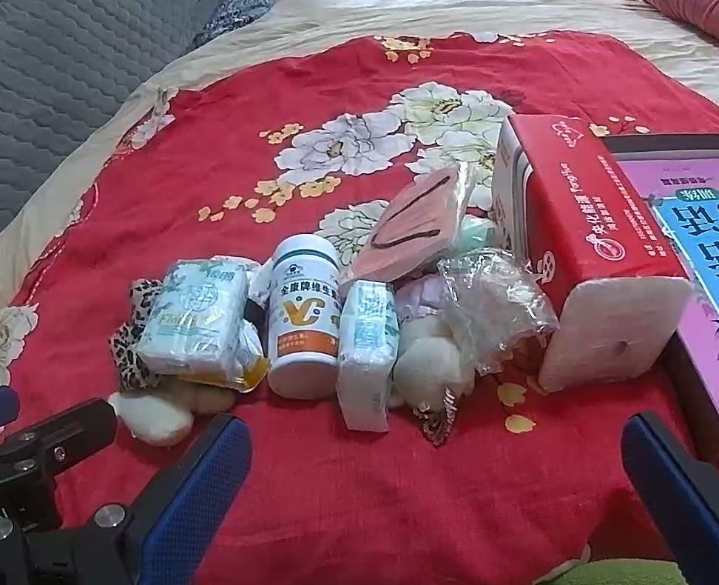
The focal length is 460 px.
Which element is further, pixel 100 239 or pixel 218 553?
pixel 100 239

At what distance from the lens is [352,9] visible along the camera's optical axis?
3.584ft

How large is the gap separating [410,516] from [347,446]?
54 millimetres

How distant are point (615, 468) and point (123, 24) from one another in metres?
1.345

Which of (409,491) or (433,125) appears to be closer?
(409,491)

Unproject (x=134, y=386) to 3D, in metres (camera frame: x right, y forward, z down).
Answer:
(-0.141, 0.253, 0.057)

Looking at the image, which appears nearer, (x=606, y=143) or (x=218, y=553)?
(x=218, y=553)

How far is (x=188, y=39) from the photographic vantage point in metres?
1.230

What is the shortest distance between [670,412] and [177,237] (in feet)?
1.432

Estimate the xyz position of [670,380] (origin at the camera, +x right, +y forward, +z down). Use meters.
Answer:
(0.183, 0.221, 0.055)

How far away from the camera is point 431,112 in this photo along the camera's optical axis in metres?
0.514

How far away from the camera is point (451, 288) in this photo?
23.3 cm

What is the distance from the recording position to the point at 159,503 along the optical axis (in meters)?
0.080

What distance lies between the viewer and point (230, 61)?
0.899 metres

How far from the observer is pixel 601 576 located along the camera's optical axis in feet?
0.527

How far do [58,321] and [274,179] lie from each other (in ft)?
0.902

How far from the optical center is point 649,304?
0.193 m

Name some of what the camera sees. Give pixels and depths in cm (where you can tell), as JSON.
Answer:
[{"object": "red box", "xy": [578, 220], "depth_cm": 21.6}, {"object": "small tissue pack", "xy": [370, 353], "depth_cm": 21.7}, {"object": "grey quilted headboard", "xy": [1, 49]}]
